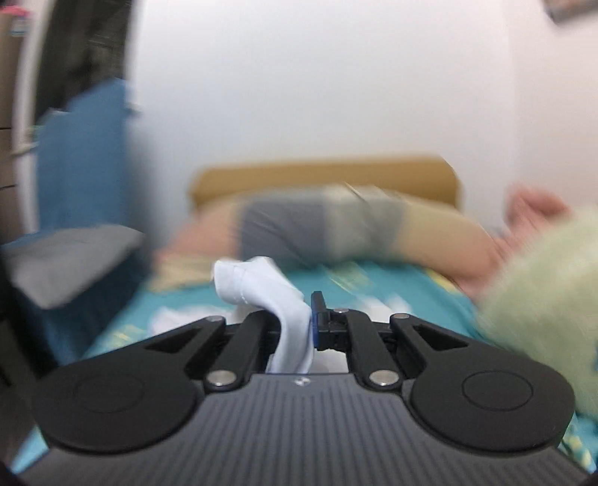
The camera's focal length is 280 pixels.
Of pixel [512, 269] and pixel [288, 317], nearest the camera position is pixel [288, 317].
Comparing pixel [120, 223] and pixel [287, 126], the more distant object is pixel [287, 126].
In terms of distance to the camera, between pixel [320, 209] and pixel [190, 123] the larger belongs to pixel [190, 123].
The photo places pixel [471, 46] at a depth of seventy-five centimetres.
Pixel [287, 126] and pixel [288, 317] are eighty-six centimetres apart.
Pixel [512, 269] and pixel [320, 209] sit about thirty-six centimetres from each other.
